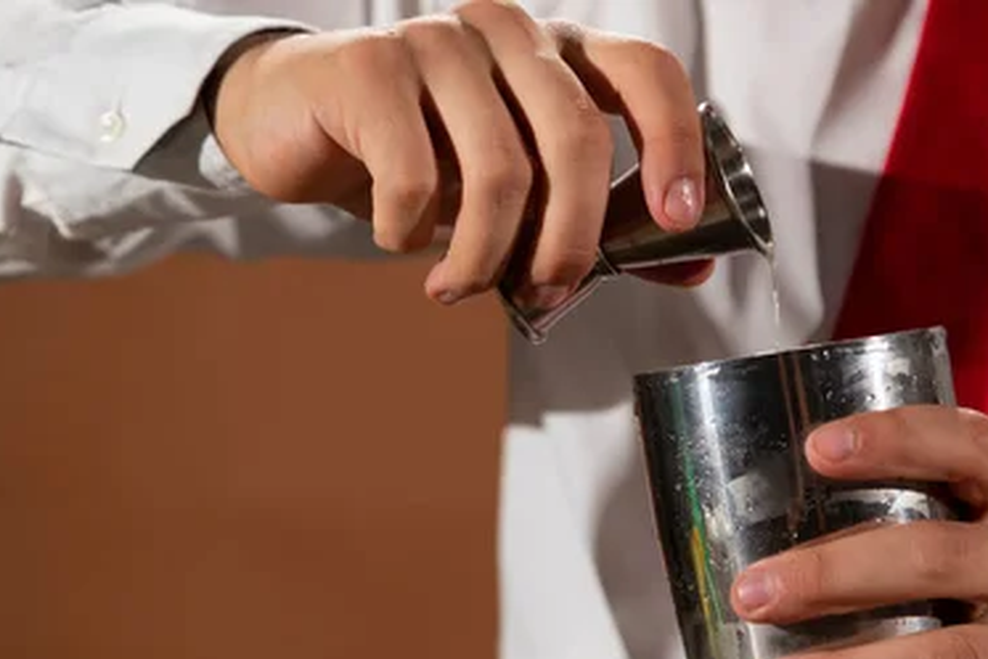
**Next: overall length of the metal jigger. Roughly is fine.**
Roughly 8 cm at its longest.

